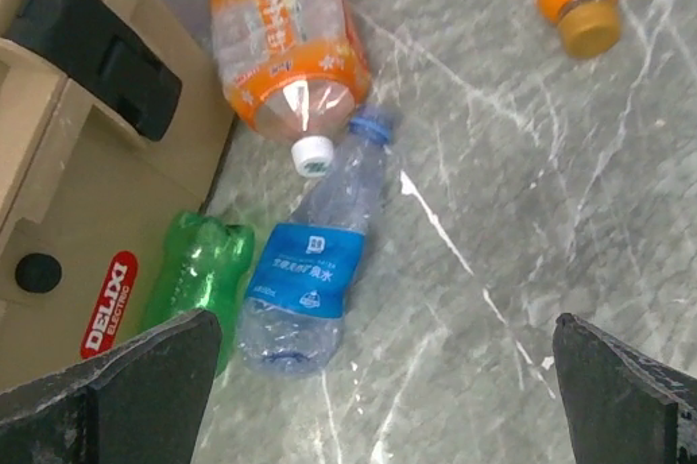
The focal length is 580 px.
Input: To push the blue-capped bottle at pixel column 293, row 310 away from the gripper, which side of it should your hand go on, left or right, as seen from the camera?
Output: right
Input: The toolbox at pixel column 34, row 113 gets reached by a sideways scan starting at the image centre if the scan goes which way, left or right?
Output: left
